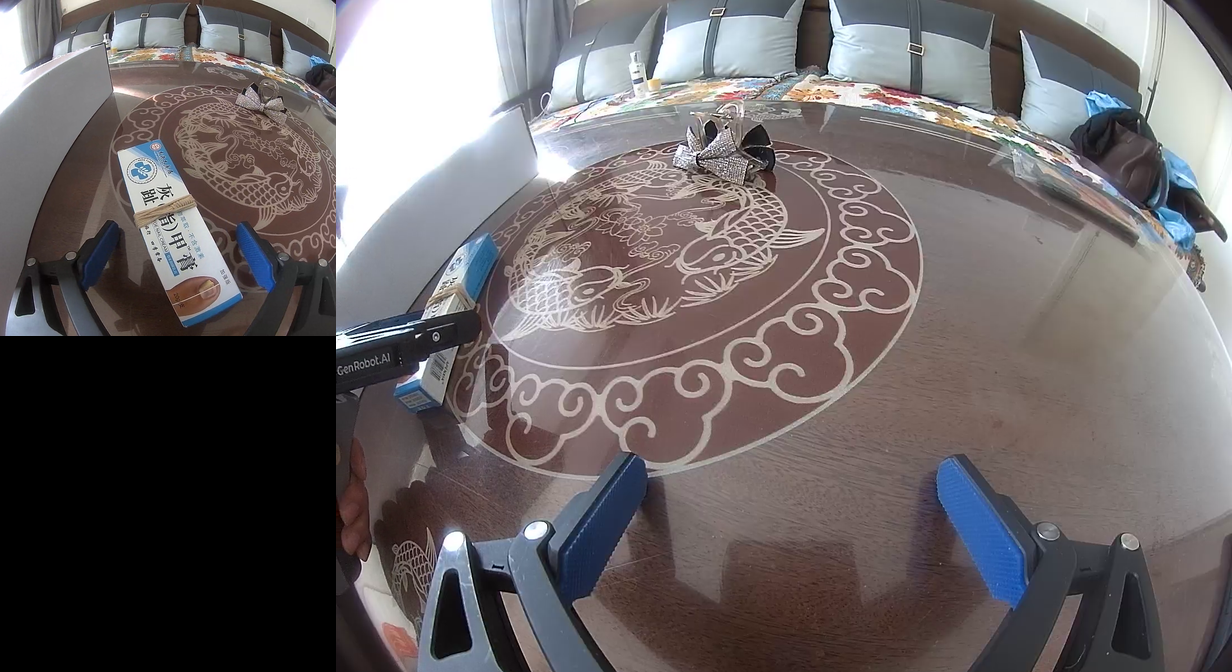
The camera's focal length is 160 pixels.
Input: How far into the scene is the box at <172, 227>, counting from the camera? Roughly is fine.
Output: ~9 centimeters.
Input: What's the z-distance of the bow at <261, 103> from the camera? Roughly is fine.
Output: ~20 centimeters.
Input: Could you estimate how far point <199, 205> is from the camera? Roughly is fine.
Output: ~13 centimeters.
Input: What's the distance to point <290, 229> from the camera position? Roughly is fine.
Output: ~11 centimeters.
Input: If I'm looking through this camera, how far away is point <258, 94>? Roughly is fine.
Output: ~21 centimeters.
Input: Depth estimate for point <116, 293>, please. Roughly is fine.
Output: ~8 centimeters.
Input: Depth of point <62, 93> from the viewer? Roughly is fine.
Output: ~14 centimeters.
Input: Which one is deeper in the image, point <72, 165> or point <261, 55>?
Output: Point <261, 55>.
